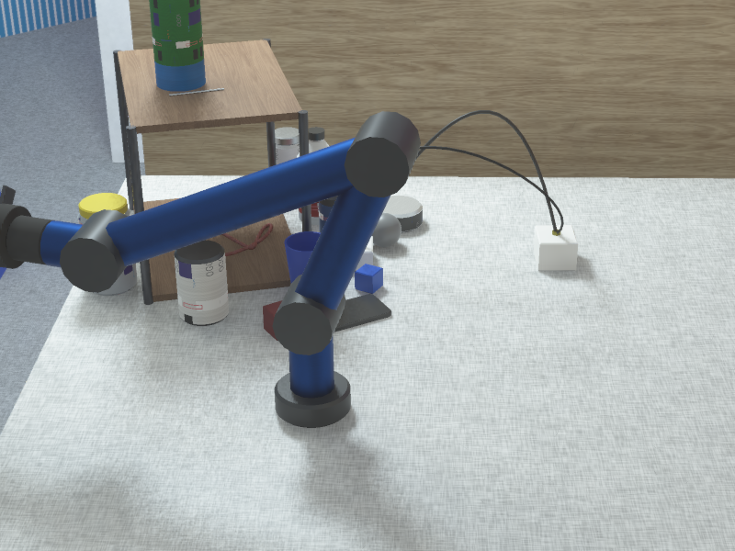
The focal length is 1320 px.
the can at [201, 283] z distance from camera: 1.92 meters
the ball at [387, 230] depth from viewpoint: 2.15 meters
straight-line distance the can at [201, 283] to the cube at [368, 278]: 0.27 meters
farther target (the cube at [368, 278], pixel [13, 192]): The cube at [368, 278]
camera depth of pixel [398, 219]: 2.21 meters
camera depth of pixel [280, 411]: 1.73 meters
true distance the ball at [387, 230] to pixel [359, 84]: 0.52 meters
